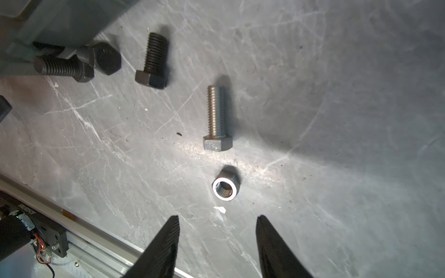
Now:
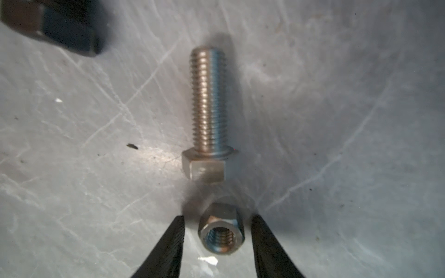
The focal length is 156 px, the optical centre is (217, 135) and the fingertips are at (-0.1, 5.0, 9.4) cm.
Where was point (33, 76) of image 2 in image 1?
[136, 98]
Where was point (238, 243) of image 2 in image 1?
[234, 193]
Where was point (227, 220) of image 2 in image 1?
[228, 178]
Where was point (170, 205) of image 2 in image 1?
[198, 170]
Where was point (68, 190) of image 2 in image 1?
[146, 157]
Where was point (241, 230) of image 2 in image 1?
[237, 186]
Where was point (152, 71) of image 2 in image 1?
[190, 95]
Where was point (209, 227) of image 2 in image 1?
[218, 180]
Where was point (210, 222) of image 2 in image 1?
[218, 178]
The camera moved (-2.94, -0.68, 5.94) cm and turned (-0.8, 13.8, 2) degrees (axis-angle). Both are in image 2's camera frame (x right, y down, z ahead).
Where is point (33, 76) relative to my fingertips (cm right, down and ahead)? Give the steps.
Match in image 1: (136, 98)
Lens distortion: small
Without the rotation = (136, 98) rotated by (0.8, -13.8, -2) degrees = (78, 93)
Shift in x = 78 - 33 = 45 px
Pixels from centre = 78 - 217 = -139 px
Depth = (focal length · move right - pixels from centre · move ahead) / shift = (156 · (-2.94) - (-139) · 5.94) / 45 = (-458.64 - (-825.66)) / 45 = 367.02 / 45 = 8.2 cm
Right of the camera ≈ -9.6 cm
Down from the camera ≈ -2.9 cm
From the fingertips = (right, down, depth) - fingertips = (-9.6, -2.9, 8.2) - (-0.1, 5.0, 9.4) = (-9.5, -7.9, -1.2) cm
Would the fingertips close on that exact spot? no
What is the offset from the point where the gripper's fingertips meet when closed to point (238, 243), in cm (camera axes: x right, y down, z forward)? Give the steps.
Match in image 1: (234, 193)
Lens distortion: small
Without the rotation = (234, 193) rotated by (0.8, -13.8, -2) degrees = (198, 191)
Shift in y = 191 - 243 = -52 px
Pixels from centre = 191 - 135 = 56 px
Depth = (focal length · move down - pixels from centre · move ahead) / shift = (156 · (-0.68) - 56 · 5.94) / (-52) = (-106.08 - 332.64) / (-52) = -438.72 / (-52) = 8.4 cm
Right of the camera ≈ 1.2 cm
Down from the camera ≈ 5.5 cm
From the fingertips = (right, down, depth) - fingertips = (1.2, 5.5, 8.4) - (-0.1, 5.0, 9.4) = (1.3, 0.5, -1.0) cm
Would the fingertips close on that exact spot? yes
